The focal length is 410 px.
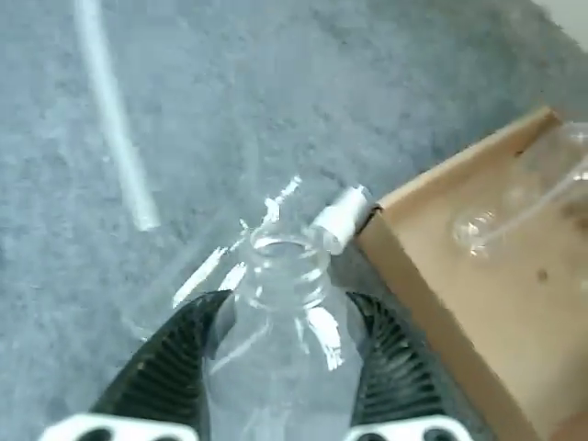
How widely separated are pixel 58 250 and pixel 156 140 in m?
0.082

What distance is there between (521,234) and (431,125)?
0.311 ft

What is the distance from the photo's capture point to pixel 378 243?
22.1 cm

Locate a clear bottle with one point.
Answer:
(286,277)

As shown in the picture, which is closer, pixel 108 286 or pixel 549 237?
pixel 108 286

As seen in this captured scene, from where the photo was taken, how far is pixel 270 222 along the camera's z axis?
0.239 metres

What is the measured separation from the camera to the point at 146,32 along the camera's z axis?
0.927ft

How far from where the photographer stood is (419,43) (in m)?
0.327

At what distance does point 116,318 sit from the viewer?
203mm

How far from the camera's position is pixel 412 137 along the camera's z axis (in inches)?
11.26

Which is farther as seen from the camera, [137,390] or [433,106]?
[433,106]

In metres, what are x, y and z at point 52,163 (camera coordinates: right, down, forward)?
(-0.140, -0.032, 0.231)

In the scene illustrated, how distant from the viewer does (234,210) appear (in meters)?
0.239

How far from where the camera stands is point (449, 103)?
0.306 meters

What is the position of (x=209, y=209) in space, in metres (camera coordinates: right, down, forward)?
(-0.054, -0.007, 0.236)

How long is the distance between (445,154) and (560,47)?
0.588 feet

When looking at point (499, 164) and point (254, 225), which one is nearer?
point (254, 225)

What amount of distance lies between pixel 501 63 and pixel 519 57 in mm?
22
